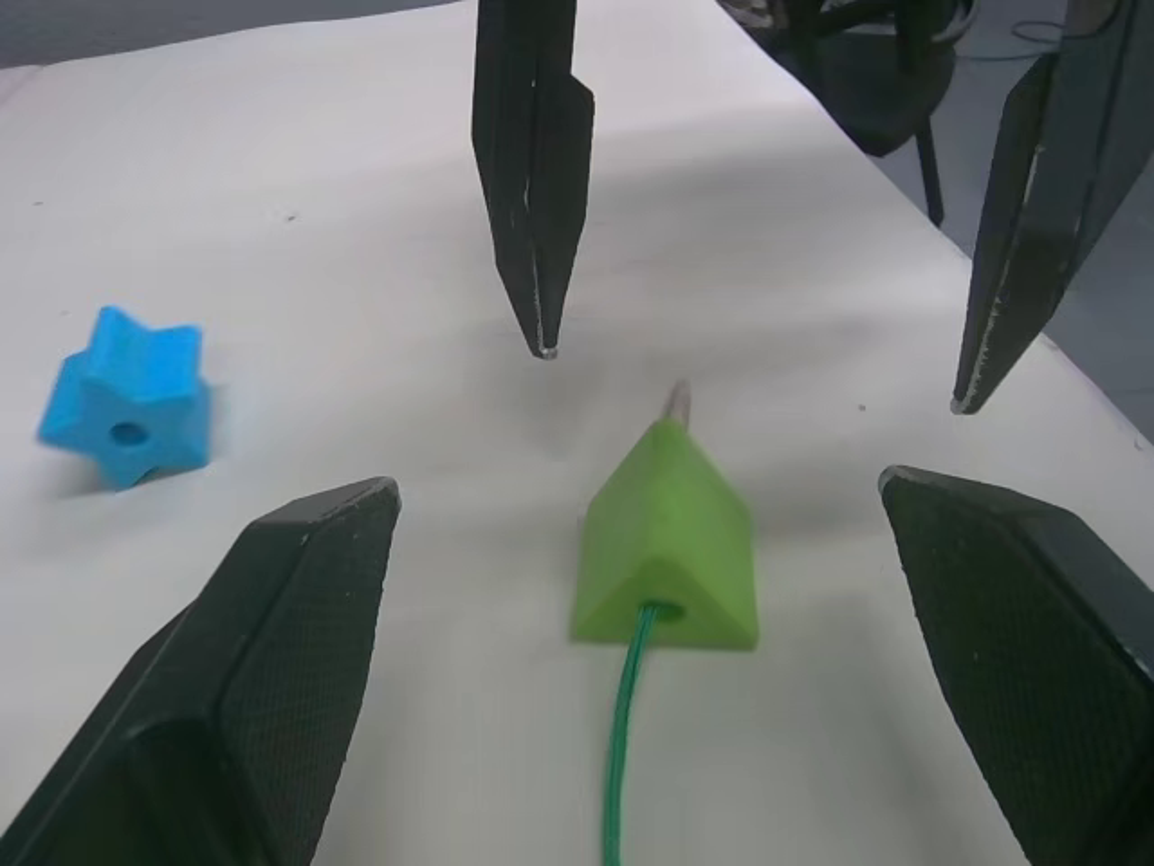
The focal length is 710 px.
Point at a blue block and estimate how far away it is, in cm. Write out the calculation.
Pixel: (130, 396)
Opposite edges: (113, 486), (151, 330)
Apparent size = sqrt((151 - 113)**2 + (486 - 330)**2) = 161 px
True size ~ 3.7 cm
Depth = focal length * true size / apparent size = 710 * 3.7 / 161 = 16.3 cm
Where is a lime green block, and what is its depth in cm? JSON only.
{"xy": [668, 540], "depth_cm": 11.3}
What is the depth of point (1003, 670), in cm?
7.3
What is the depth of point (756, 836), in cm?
9.9
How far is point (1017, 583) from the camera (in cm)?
7.0
